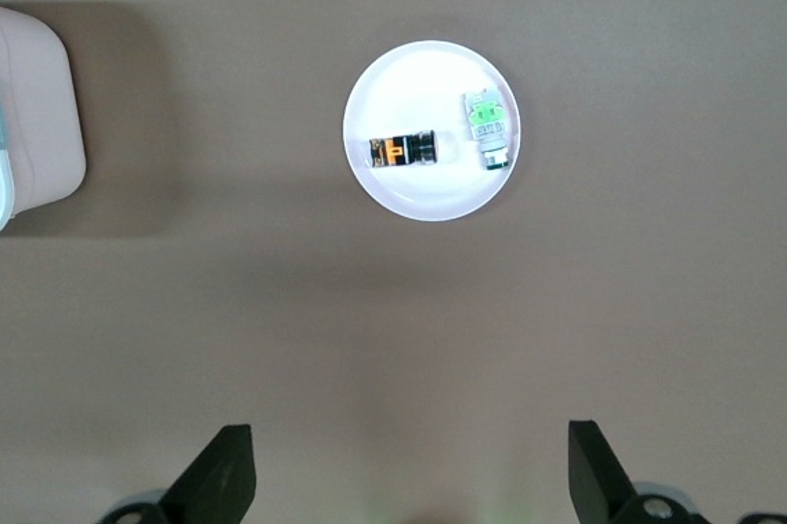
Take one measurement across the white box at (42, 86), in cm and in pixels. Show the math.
Actual size ≈ 18.5 cm
Edge pixels: (42, 22), (42, 203)
Size in pixels = 203 - 22 = 181 px
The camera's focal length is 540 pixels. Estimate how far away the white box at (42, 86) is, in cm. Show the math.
Distance = focal length · actual size / size in pixels = 540 · 18.5 / 181 = 55.2 cm
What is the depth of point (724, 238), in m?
0.575
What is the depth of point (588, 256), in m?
0.591
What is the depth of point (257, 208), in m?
0.605
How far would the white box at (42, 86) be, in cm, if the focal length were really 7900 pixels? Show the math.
Distance = focal length · actual size / size in pixels = 7900 · 18.5 / 181 = 807.5 cm
